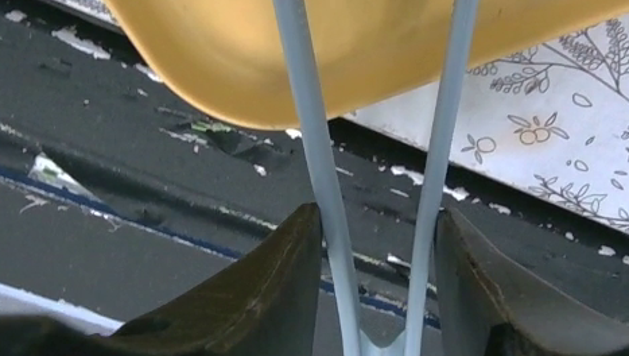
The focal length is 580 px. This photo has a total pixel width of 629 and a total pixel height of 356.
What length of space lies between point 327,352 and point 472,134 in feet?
0.38

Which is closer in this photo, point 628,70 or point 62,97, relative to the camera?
point 628,70

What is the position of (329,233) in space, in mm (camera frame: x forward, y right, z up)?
(143, 4, -13)

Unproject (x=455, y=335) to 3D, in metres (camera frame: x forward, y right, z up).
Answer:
(0.104, 0.025, -0.028)

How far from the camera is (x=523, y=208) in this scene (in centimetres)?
18.8

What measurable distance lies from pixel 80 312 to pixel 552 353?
0.765 feet

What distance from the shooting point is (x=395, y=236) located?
0.661ft

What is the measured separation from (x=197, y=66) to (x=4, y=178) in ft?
0.29

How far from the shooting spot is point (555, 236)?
0.19m

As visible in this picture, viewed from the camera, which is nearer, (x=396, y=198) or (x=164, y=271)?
(x=396, y=198)

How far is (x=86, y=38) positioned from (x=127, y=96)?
0.066ft

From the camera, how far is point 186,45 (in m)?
0.16

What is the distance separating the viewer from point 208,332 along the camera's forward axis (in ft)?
0.24

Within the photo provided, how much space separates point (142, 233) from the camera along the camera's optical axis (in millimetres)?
214

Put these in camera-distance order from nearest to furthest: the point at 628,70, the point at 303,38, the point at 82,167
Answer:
the point at 303,38 → the point at 628,70 → the point at 82,167

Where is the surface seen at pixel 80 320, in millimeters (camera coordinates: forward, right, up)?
(250, -93, -57)

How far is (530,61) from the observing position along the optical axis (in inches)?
6.10

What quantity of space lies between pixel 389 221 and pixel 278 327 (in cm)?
11.5

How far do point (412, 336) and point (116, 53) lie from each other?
0.389ft

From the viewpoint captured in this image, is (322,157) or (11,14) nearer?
(322,157)

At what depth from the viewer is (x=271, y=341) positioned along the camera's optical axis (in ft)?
0.27

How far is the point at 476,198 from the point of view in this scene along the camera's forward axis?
0.19 m

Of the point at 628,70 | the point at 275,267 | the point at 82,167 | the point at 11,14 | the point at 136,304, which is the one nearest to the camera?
the point at 275,267
